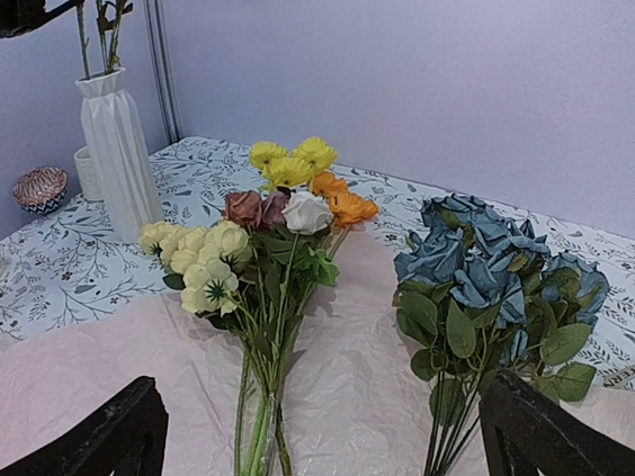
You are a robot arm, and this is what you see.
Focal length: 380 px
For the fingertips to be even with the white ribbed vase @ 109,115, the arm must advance 0.360 m.
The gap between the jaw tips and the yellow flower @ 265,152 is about 0.417 m.
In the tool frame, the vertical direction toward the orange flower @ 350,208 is down.
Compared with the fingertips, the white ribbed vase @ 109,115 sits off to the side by 0.255 m to the left.
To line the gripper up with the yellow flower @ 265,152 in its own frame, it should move 0.068 m to the left and 0.060 m down.
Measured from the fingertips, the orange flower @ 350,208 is 0.417 m away.
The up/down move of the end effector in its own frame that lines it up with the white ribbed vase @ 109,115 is 0.010 m up.
